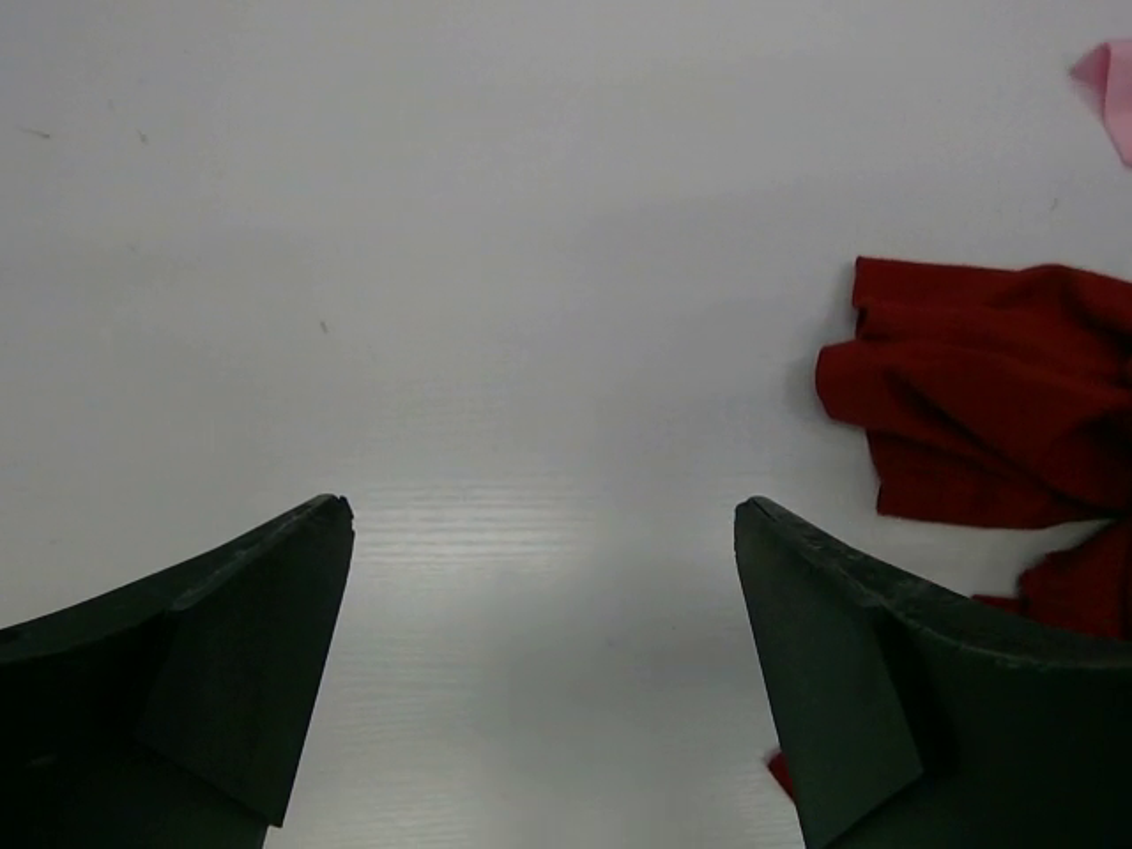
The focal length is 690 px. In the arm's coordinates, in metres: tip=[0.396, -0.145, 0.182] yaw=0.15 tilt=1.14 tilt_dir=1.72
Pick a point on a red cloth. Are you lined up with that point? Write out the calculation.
Red cloth: pixel (984, 379)
Spot straight below the gripper: (559, 562)
Gap right in the image ≈ 0.171 m
Gap up in the image ≈ 0.067 m
Image right, in the arm's axes = (cos(yaw), sin(yaw)) = (cos(0.15), sin(0.15)) = (0.989, 0.149)
Image up, in the arm's axes = (-sin(yaw), cos(yaw)) = (-0.149, 0.989)
Move = gap right × image right + gap up × image up = 0.171 × (0.989, 0.149) + 0.067 × (-0.149, 0.989) = (0.159, 0.092) m
New position = tip + move = (0.396, -0.145) + (0.159, 0.092) = (0.555, -0.053) m
Length of the move = √(0.159² + 0.092²) = 0.184 m
Lined up (within 0.02 m)? 0.184 ≥ 0.02, so no
